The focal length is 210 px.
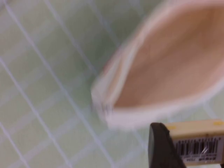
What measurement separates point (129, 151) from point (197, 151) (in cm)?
19.8

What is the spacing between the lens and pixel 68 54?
30.9cm

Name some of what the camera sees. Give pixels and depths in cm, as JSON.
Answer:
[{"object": "eraser", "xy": [197, 141], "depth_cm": 10.9}]

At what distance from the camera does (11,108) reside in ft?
1.013

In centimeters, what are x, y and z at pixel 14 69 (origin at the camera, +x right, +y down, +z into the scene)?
(-14.1, -2.5, 31.1)

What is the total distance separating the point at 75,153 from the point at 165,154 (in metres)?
0.243

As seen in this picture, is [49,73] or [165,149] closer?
[165,149]

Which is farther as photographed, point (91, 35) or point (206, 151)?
point (91, 35)

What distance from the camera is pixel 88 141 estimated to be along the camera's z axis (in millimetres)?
303

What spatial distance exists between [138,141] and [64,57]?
16.1 centimetres

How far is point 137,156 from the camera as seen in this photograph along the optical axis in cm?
29.8

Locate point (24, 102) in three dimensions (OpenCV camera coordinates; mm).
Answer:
(-125, 23, 309)

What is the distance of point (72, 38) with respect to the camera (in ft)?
1.016

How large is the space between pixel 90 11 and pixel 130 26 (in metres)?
0.063

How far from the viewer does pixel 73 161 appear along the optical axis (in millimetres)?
303

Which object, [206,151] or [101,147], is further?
[101,147]

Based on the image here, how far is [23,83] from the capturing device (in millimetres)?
310

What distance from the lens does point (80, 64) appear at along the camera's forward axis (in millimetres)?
308
